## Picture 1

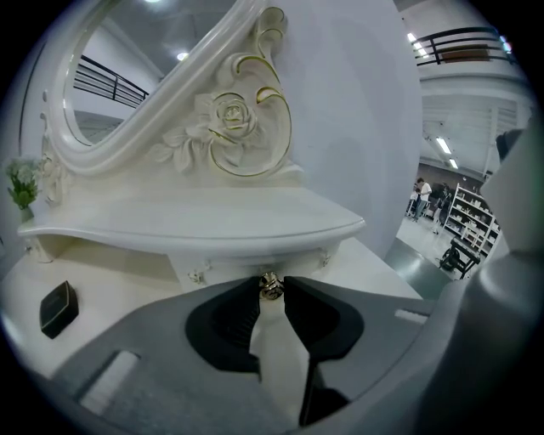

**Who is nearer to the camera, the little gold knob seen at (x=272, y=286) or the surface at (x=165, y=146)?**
The little gold knob seen at (x=272, y=286).

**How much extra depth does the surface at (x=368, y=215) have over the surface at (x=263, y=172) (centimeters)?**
15.0 cm.

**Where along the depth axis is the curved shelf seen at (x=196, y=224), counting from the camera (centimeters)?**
8.2 cm.

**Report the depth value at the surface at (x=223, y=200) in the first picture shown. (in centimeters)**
13.1 cm.

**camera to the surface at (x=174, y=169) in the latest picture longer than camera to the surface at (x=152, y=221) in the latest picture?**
Yes.

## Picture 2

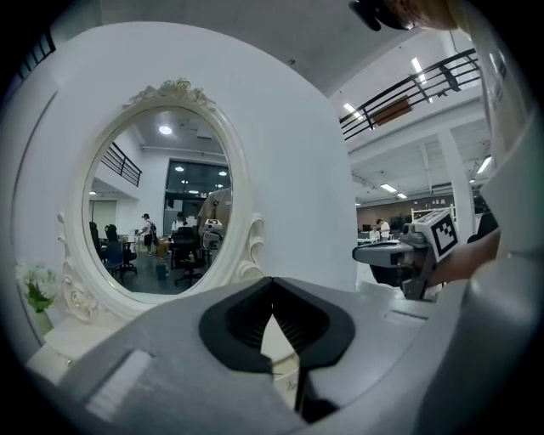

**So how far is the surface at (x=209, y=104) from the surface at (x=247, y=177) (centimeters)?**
27.8 cm.

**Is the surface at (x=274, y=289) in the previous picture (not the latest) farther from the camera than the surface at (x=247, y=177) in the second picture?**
No.

